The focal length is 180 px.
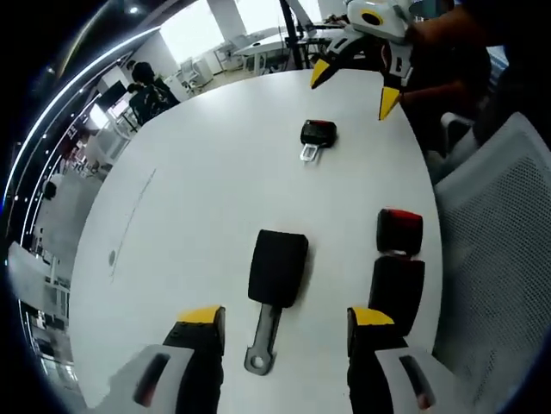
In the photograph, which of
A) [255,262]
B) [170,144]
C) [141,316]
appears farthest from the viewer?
[170,144]

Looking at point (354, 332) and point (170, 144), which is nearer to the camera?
point (354, 332)

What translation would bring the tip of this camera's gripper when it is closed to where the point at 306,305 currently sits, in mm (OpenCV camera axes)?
(22, 35, 65)

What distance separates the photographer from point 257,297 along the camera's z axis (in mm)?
175

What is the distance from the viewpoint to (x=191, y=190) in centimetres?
30.0

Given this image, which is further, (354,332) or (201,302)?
(201,302)

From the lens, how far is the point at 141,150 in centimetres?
48.8

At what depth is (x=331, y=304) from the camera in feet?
0.577

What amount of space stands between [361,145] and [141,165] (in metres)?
0.597

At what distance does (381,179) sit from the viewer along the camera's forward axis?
0.737 ft

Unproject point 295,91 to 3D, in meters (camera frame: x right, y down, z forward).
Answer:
(0.031, -0.321, 0.381)

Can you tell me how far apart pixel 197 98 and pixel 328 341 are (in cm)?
82.3

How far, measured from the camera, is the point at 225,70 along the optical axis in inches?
112.33

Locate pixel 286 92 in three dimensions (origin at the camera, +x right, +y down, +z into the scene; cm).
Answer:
(0.8, -32.4, 38.9)

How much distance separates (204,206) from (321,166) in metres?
0.192

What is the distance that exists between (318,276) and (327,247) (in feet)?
0.113

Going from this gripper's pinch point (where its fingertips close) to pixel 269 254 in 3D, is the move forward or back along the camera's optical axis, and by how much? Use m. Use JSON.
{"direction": "forward", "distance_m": 0.070}

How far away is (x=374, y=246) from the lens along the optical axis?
0.192 m

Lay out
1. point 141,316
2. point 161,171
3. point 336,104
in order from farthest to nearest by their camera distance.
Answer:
point 161,171, point 336,104, point 141,316

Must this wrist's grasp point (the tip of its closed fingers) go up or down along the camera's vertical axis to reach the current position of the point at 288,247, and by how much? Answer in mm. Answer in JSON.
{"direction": "up", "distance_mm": 29}

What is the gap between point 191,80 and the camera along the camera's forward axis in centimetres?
262.8

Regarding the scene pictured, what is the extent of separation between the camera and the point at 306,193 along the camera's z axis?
0.241 m

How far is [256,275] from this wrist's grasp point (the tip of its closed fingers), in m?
0.072

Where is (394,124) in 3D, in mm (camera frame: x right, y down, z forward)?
(212, -179, 267)

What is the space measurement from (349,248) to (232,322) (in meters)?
0.164

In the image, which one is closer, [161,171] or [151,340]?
[151,340]

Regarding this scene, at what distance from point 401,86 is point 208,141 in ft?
1.259
